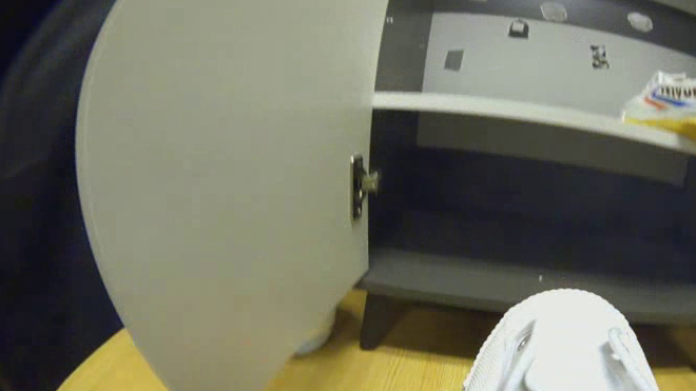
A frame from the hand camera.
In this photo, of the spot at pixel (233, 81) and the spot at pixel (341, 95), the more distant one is the spot at pixel (341, 95).
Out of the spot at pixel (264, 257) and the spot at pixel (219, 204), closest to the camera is the spot at pixel (219, 204).
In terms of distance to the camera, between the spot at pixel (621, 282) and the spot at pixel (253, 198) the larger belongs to the spot at pixel (621, 282).
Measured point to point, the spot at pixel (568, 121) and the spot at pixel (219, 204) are 281 millimeters apart.
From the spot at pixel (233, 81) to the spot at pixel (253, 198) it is 75 millimeters.
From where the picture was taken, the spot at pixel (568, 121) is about 247 millimeters away.
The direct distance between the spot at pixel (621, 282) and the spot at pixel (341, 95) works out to 366 millimeters.
